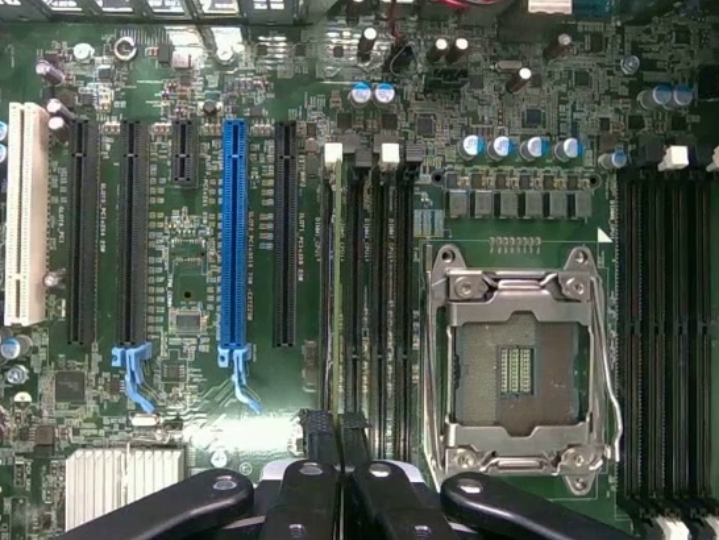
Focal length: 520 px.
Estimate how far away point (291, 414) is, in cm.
21.3
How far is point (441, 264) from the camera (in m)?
0.215
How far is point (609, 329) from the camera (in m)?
0.217
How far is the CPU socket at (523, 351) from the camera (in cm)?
21.4
